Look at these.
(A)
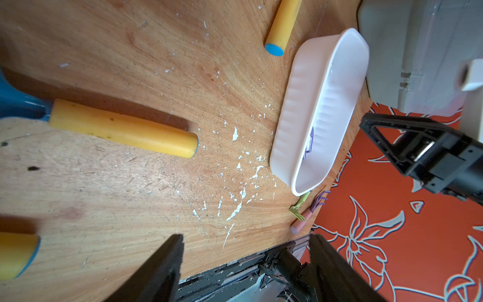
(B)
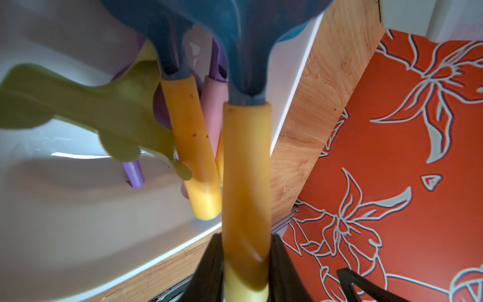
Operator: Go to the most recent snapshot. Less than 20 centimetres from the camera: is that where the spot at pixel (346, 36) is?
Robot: nope
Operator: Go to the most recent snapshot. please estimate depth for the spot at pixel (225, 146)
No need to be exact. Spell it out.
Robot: seven centimetres
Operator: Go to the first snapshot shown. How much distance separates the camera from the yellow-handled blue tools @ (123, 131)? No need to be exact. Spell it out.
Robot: thirteen centimetres
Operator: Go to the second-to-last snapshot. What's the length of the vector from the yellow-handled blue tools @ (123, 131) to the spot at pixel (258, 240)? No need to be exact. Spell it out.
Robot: thirty-seven centimetres
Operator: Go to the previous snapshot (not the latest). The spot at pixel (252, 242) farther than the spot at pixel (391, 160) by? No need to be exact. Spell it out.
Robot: sixteen centimetres
